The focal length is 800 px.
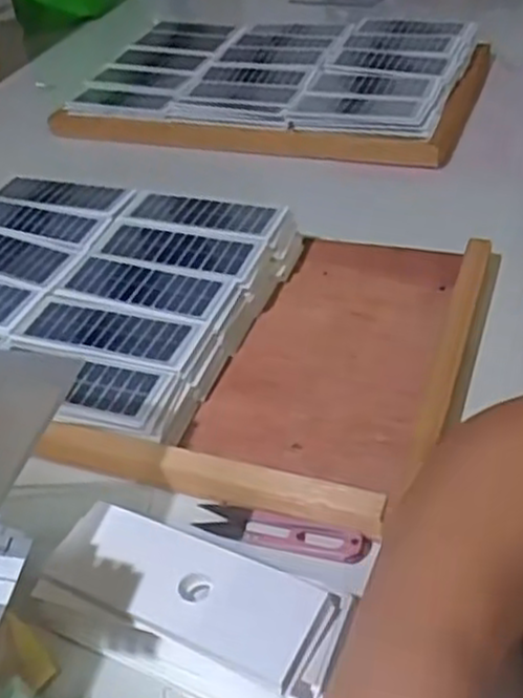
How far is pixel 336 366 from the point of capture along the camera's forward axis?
586 mm

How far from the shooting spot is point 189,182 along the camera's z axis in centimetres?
95.8

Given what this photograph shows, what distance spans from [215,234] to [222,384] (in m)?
0.147

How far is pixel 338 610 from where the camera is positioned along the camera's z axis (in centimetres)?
39.7

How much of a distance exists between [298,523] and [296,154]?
479 mm

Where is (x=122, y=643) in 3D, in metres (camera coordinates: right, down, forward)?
(-0.073, 0.154, 0.423)

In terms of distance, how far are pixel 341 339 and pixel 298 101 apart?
14.67 inches

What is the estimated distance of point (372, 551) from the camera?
46.0 cm

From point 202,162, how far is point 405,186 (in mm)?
245

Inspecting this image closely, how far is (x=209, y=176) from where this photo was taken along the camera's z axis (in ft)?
3.056

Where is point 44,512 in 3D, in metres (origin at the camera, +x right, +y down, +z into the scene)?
(-0.141, 0.105, 0.519)

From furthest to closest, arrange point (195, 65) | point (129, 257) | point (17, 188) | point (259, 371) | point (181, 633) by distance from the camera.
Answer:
1. point (195, 65)
2. point (17, 188)
3. point (129, 257)
4. point (259, 371)
5. point (181, 633)

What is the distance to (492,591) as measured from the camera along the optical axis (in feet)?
0.964

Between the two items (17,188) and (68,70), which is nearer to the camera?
(17,188)

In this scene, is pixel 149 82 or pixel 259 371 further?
pixel 149 82

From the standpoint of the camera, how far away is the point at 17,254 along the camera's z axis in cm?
67.2

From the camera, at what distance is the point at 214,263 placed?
0.645 meters

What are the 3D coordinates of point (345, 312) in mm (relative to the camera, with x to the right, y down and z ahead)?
(67, -30, 637)

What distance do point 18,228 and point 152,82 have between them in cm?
36.7

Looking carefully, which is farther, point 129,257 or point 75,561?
point 129,257

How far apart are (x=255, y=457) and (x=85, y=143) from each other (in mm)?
594

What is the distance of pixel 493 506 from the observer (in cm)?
32.9

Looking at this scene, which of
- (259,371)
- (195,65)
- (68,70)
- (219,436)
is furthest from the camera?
(68,70)
